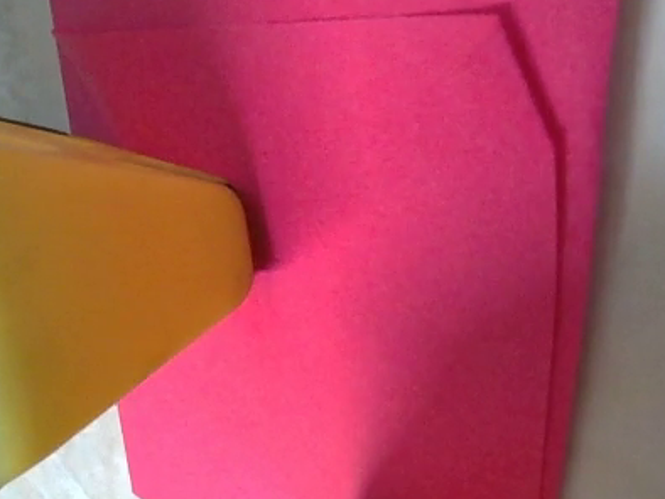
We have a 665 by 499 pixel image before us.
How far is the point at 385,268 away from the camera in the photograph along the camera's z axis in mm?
77

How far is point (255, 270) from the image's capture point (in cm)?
9.3

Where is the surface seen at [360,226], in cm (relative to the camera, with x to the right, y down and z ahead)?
(0.3, -0.3, 7.8)

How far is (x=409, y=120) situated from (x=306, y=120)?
0.049 ft

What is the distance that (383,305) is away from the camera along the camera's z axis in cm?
7.8

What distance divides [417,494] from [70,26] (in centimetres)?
8.9

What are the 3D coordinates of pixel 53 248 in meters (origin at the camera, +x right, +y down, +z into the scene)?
(-0.027, 0.000, 0.066)

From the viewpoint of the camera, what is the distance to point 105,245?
71 millimetres

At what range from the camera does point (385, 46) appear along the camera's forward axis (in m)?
0.069

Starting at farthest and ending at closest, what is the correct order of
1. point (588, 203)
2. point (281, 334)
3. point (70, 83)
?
point (70, 83) > point (281, 334) > point (588, 203)

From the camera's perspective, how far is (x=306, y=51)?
7.7 centimetres

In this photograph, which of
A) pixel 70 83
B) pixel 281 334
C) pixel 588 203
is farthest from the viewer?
pixel 70 83

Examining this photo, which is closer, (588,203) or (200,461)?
(588,203)

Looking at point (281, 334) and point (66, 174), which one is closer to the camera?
point (66, 174)

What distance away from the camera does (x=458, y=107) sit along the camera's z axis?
6.5 centimetres

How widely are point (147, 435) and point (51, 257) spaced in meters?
0.074

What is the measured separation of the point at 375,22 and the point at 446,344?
0.114 ft

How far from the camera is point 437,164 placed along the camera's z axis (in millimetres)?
68

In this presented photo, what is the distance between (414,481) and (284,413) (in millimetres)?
24

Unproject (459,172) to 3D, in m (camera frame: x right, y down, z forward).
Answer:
(0.013, -0.008, 0.067)

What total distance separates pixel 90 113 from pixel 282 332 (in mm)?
51

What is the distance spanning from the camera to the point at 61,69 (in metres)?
0.115
